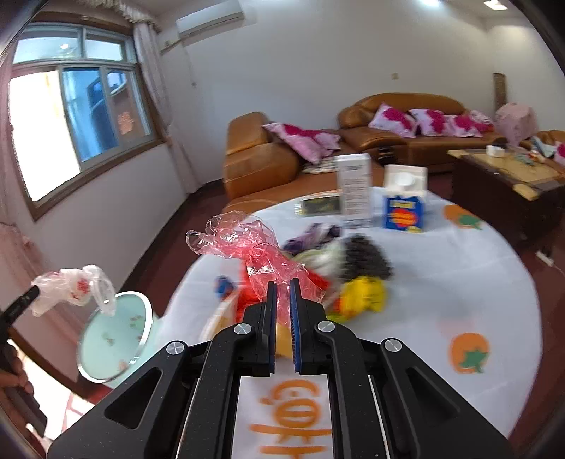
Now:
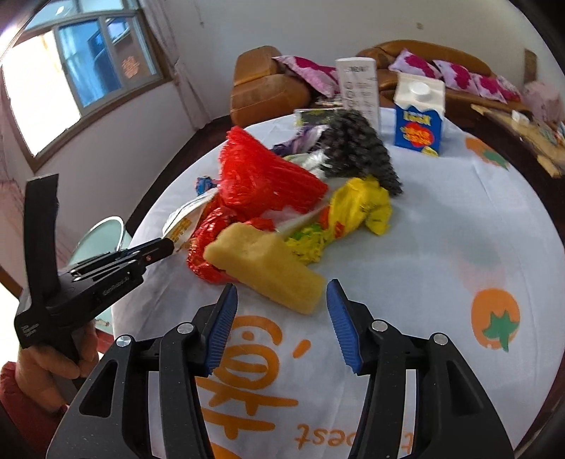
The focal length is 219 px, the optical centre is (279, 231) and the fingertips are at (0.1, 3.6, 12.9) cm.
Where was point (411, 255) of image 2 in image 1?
[403, 322]
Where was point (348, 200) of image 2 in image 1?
[354, 293]
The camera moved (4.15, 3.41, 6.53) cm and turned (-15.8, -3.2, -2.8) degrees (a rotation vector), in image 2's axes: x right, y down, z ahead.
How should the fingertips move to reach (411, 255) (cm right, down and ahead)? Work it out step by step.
Same point in image 1: (403, 322)
Lens distortion: too large to triangulate
Estimated depth ≈ 15.7 cm
Right of the camera ≈ 11.0 cm
Down from the camera ≈ 2.0 cm
From the fingertips = (right, down, depth) - fingertips = (11.0, 2.0, 15.7) - (0.1, 3.6, 12.9) = (10.9, -1.6, 2.8) cm
Would closing now pinch that exact spot? no
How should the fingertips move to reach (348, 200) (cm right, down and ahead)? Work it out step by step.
Same point in image 1: (354, 293)
Lens distortion: too large to triangulate
Estimated depth ≈ 17.0 cm
Right of the camera ≈ 5.6 cm
Down from the camera ≈ -2.5 cm
From the fingertips = (right, down, depth) - fingertips = (5.6, -2.5, 17.0) - (0.1, 3.6, 12.9) = (5.5, -6.1, 4.1) cm
Would closing now pinch that exact spot? no
